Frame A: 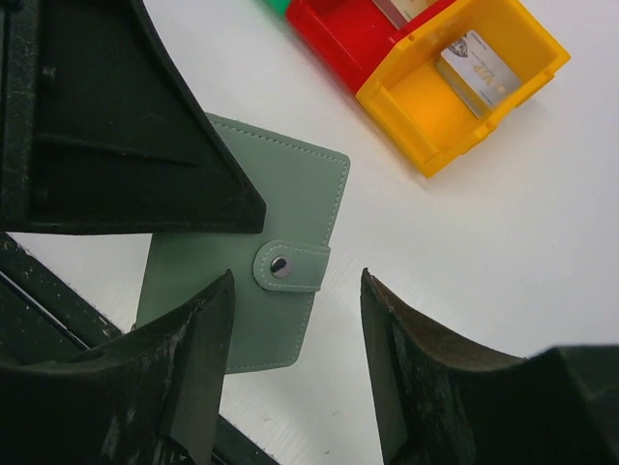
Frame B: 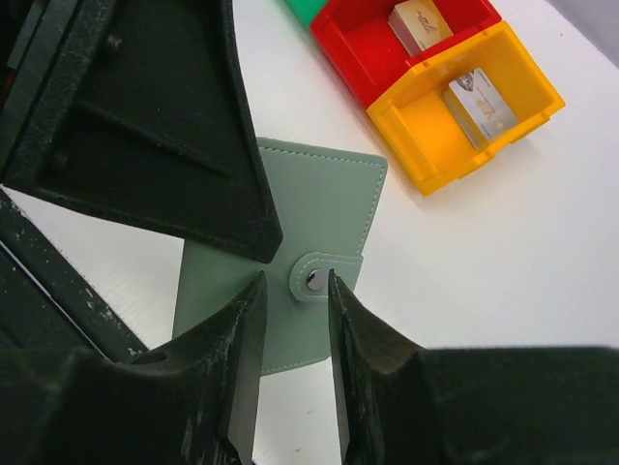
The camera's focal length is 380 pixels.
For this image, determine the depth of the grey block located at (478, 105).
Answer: About 457 millimetres.
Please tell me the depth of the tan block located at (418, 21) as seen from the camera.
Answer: About 470 millimetres.
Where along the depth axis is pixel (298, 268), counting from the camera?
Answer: About 153 millimetres.
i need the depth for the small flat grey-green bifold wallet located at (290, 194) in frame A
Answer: About 160 millimetres.
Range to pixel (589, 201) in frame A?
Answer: About 438 millimetres.
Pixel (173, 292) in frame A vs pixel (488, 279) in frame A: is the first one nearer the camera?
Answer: Yep.
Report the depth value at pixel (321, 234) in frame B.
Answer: About 155 millimetres.
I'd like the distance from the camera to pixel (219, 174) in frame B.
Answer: About 117 millimetres.
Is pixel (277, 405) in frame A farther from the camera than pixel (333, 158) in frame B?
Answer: Yep.
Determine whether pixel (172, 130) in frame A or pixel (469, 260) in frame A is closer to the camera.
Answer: Pixel (172, 130) in frame A.
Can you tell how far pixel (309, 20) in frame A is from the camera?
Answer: About 402 millimetres.
